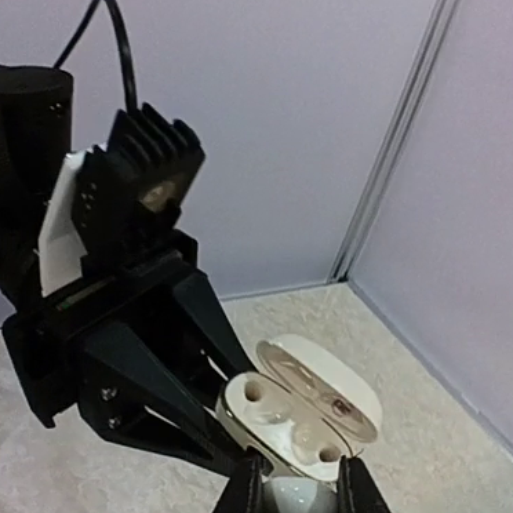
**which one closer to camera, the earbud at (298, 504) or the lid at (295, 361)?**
The earbud

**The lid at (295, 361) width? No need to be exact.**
2 cm

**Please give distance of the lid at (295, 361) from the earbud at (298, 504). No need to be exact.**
7 cm

